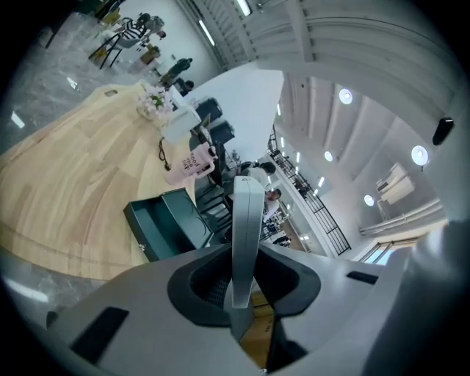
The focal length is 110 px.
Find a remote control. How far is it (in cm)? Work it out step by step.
Location: (246, 227)
Opposite edges: (232, 242), (259, 243)
Size in pixels = sqrt((259 - 232)^2 + (243 - 242)^2) = 27 px
Actual size ≈ 2.0 cm
Depth = focal length * actual size / size in pixels = 110 * 2.0 / 27 = 8.1 cm
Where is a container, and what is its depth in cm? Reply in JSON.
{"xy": [165, 220], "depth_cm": 34.3}
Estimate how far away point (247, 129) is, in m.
3.959
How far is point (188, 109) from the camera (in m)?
0.552
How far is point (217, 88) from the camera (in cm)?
232.0
